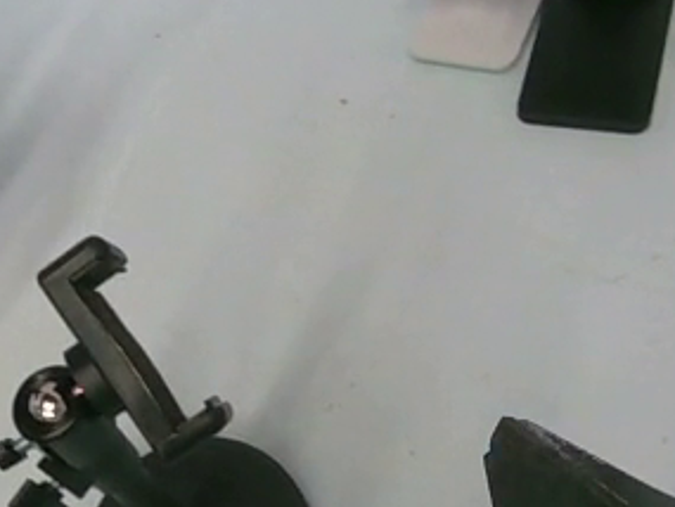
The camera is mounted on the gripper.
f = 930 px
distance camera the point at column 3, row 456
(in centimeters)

28.8

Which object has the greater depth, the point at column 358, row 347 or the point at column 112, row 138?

point at column 112, row 138

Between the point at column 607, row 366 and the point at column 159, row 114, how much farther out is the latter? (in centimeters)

13.8

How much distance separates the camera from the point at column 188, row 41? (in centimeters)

62.3

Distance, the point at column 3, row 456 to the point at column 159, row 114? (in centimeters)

34.0

